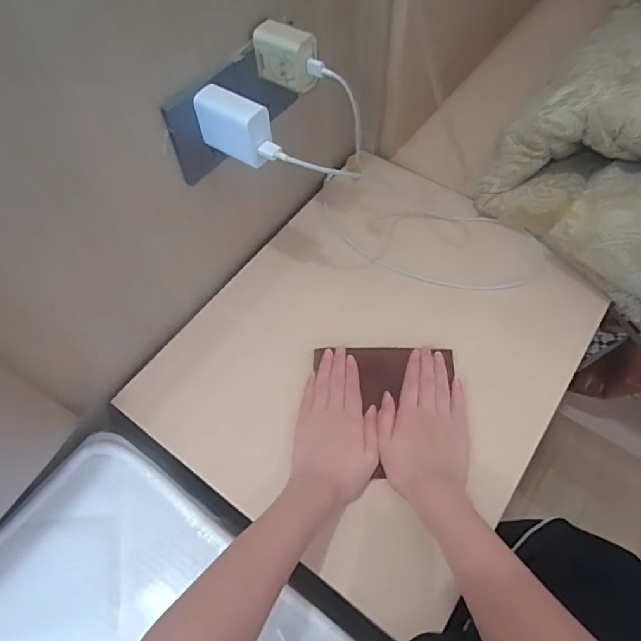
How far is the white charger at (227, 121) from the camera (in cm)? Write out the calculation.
Endpoints: (193, 104), (271, 140)
Physical size ≈ 7.8 cm
Size in pixels = sqrt((271 - 193)^2 + (140 - 104)^2) = 86 px
Focal length ≈ 480 px
Depth = focal length * physical size / size in pixels = 480 * 7.8 / 86 = 43.5 cm
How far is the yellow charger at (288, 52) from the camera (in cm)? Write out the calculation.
Endpoints: (287, 24), (288, 89)
Physical size ≈ 6.1 cm
Size in pixels = sqrt((288 - 287)^2 + (89 - 24)^2) = 65 px
Depth = focal length * physical size / size in pixels = 480 * 6.1 / 65 = 45.0 cm
